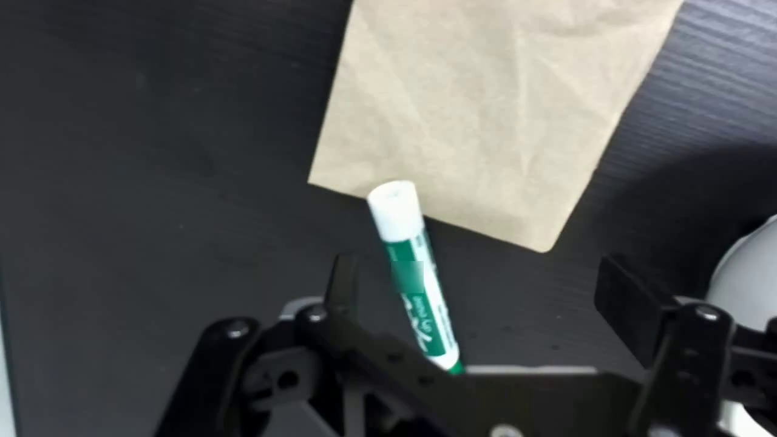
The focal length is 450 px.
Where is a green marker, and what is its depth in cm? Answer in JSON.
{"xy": [392, 199], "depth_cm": 16.7}
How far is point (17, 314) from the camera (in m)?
0.208
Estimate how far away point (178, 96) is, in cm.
16.2
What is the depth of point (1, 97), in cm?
16.1
